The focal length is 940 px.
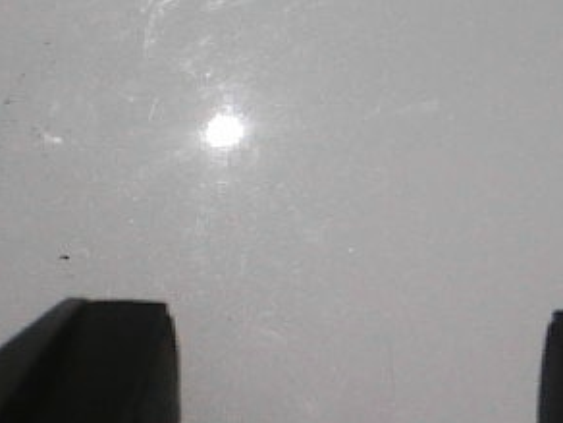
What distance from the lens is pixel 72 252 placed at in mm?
344

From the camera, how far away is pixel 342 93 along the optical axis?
367mm

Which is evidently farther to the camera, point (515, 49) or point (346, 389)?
point (515, 49)

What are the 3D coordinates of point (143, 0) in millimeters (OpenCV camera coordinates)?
(-56, -86, 390)

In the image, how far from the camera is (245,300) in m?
0.333

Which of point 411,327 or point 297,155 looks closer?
point 411,327

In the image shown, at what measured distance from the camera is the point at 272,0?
38.7 centimetres

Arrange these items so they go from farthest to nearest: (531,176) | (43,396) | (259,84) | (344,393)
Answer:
(259,84)
(531,176)
(344,393)
(43,396)

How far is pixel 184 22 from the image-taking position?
0.385m

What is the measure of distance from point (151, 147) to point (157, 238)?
3.7cm

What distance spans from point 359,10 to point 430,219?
0.320 ft

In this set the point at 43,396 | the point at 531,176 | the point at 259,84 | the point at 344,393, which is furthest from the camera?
the point at 259,84

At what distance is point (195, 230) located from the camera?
345mm

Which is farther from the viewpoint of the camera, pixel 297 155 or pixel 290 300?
pixel 297 155

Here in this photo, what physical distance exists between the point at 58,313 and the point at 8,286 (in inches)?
9.43

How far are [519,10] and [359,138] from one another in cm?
9.0

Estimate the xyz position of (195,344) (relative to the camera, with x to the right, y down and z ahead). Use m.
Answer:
(-0.029, 0.045, 0.327)

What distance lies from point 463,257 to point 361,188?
0.046 meters

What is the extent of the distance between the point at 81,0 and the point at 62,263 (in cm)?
11.5

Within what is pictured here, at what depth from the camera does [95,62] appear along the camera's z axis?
37.8cm

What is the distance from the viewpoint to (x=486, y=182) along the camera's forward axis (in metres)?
0.347

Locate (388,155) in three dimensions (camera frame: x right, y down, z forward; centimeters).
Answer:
(4.0, -2.1, 35.4)

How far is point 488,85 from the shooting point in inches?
14.37
